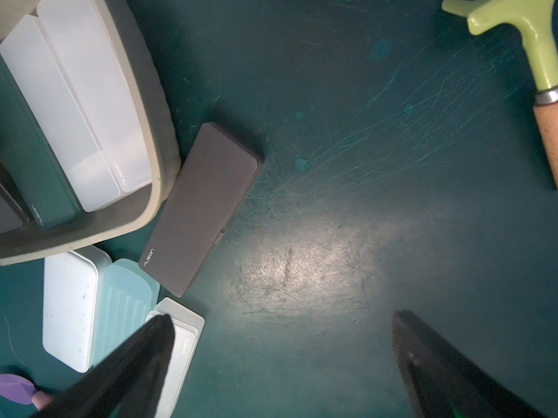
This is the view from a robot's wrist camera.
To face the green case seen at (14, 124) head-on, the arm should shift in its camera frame up.
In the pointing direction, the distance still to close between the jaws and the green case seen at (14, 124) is 22.0 cm.
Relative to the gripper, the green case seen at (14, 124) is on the left.
